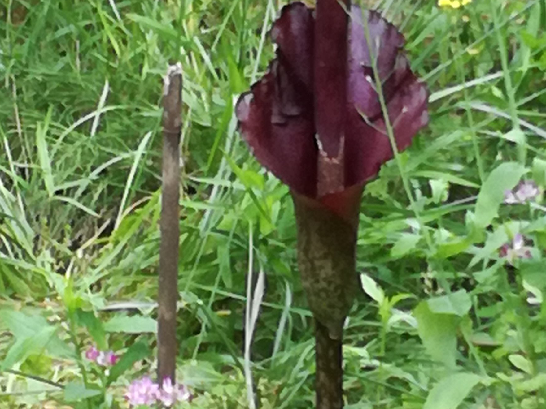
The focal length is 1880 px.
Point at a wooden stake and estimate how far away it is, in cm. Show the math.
Pixel: (169, 228)
Endpoints: (162, 380), (177, 66)
Size in pixels = √((177 − 162)² + (380 − 66)²) = 314 px
Actual size ≈ 27.7 cm
Depth = focal length × actual size ÷ size in pixels = 1880 × 27.7 ÷ 314 = 165.8 cm
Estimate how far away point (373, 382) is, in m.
1.960
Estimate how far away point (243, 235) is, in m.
2.096
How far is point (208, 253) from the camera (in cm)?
212.6
